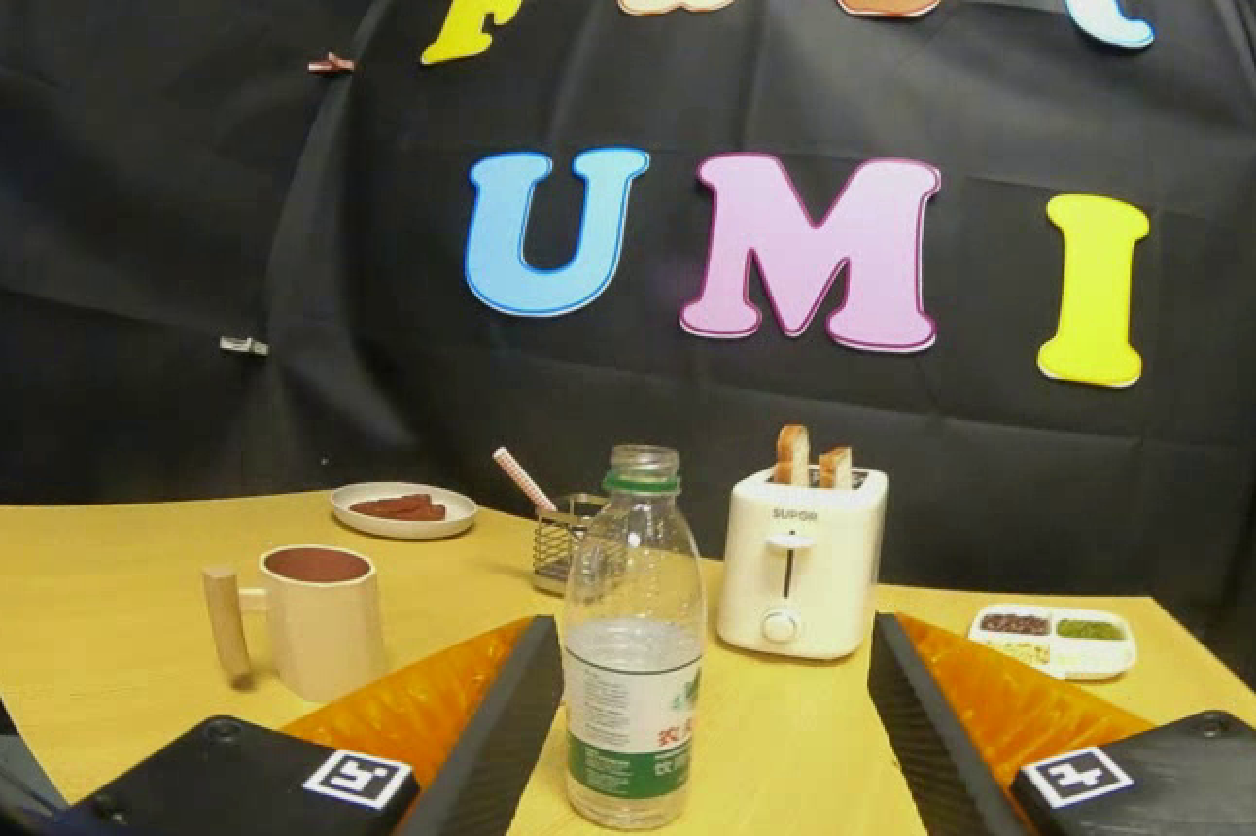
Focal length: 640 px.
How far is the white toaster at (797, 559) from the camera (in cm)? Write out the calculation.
Physical span ≈ 12.5 cm
Edges: (723, 552), (878, 568)
Span in the image = √((878 - 723)² + (568 - 552)²) = 156 px
Depth = focal length × physical span / span in the image = 640 × 12.5 / 156 = 51.3 cm
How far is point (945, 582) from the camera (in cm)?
77.7
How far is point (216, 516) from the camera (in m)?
0.60
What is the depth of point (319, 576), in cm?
33.9
